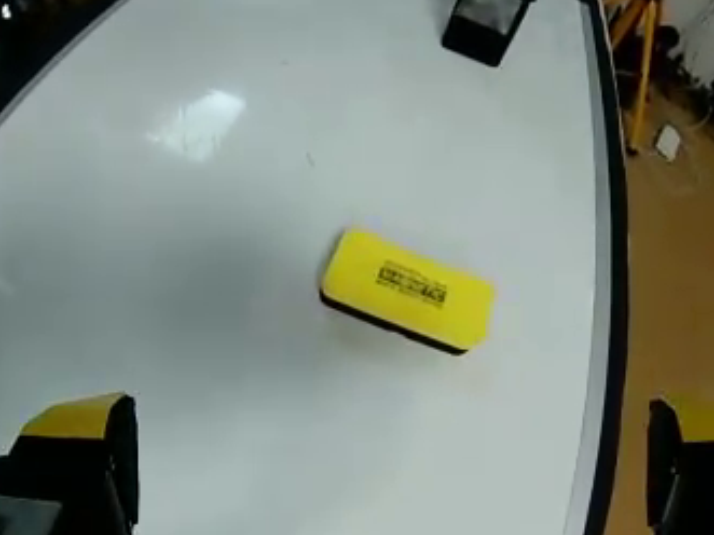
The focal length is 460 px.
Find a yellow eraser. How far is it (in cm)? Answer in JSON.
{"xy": [378, 283], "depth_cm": 29.1}
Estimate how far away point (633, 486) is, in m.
0.972
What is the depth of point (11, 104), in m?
0.323
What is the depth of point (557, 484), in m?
0.256
